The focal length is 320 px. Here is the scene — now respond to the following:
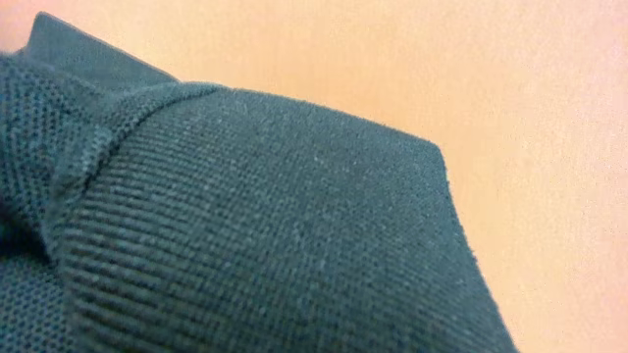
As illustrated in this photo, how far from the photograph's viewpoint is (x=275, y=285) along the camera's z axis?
0.052 metres

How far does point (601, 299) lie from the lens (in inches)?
13.64

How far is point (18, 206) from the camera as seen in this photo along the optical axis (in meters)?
0.059

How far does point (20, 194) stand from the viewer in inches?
2.31
